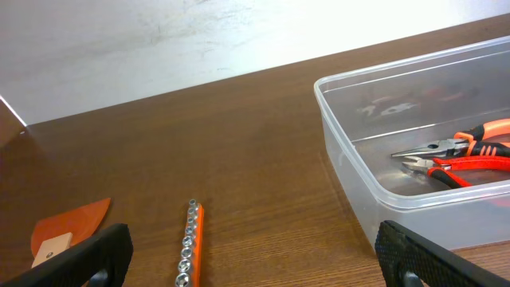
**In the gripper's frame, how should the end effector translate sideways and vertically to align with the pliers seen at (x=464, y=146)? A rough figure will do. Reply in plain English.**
In the gripper frame, pointing the fingers straight at the pliers seen at (x=464, y=146) calls for a shift of 236 mm to the right and 57 mm down.

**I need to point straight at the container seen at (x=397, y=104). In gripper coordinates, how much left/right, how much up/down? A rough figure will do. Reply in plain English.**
The sideways and vertical offset from the gripper's axis to the container seen at (x=397, y=104) is 175 mm to the right and 24 mm down.

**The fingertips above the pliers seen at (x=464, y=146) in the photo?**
No.

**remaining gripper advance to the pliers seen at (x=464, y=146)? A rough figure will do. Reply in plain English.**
Measured along the approach axis, the fingertips are short of the pliers seen at (x=464, y=146) by 189 mm.

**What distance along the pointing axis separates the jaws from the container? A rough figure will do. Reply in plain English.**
Along the tool axis, the container sits beyond the tool tip by 237 mm.

